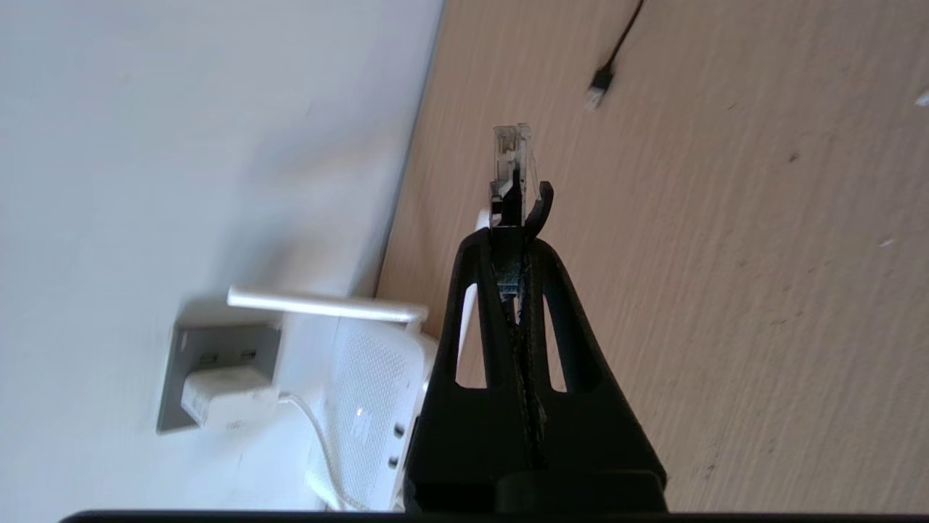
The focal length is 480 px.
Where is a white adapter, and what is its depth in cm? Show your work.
Position in the image: (230, 394)
Edge pixels: (226, 367), (233, 428)
Apparent size = √((233 - 226)² + (428 - 367)²) = 61 px
Real size ≈ 5.0 cm
Distance = focal length × real size / apparent size = 480 × 5.0 / 61 = 39.3 cm
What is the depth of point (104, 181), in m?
0.303
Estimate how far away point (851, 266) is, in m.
0.266
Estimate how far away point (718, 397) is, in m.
0.305
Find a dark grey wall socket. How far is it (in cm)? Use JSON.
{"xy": [223, 346], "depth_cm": 39.1}
